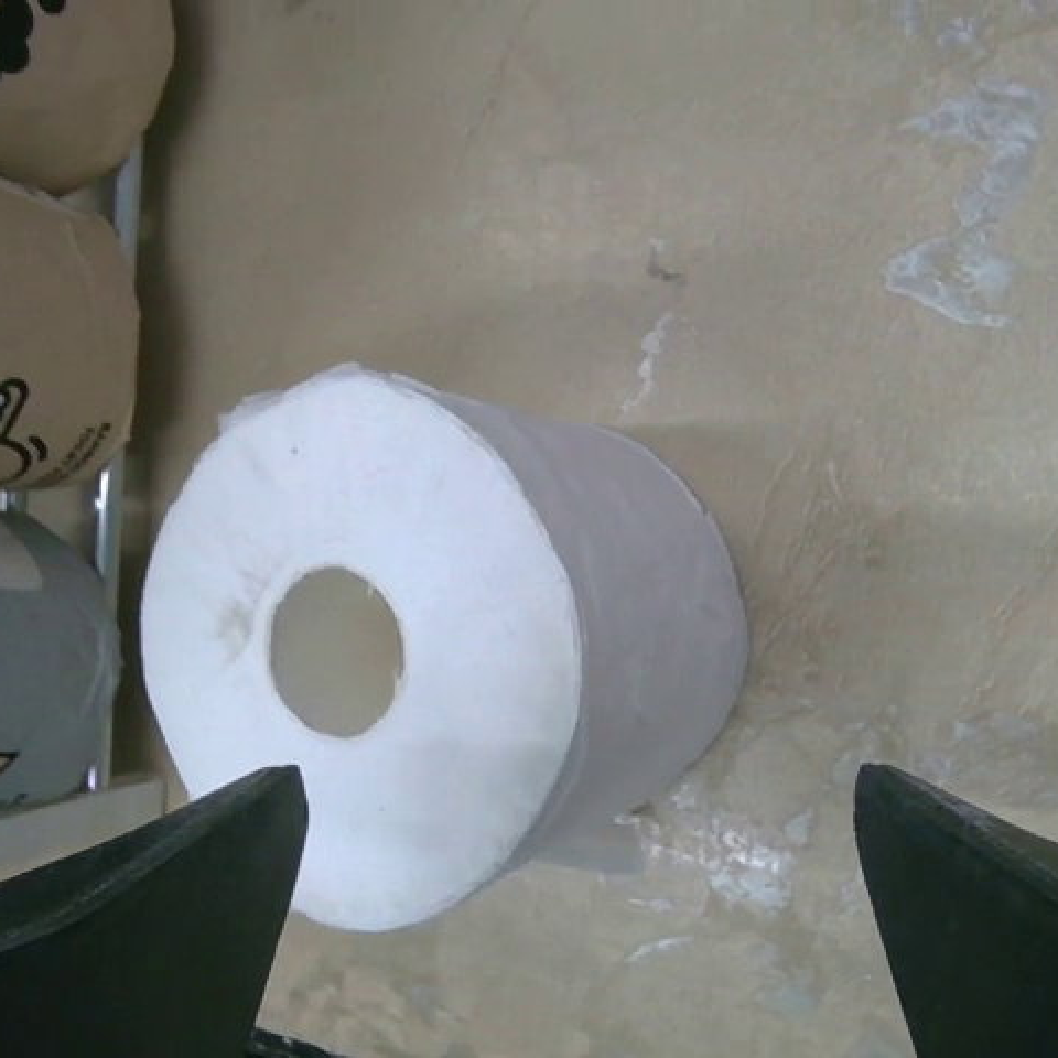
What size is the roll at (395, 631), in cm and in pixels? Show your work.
Actual span ≈ 13.8 cm
Endpoints: (170, 747), (682, 484)
Span in the image = sqrt((682 - 170)^2 + (747 - 484)^2) = 576 px
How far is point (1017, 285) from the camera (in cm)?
23.0
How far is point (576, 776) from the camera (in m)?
0.182
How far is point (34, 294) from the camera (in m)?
0.289
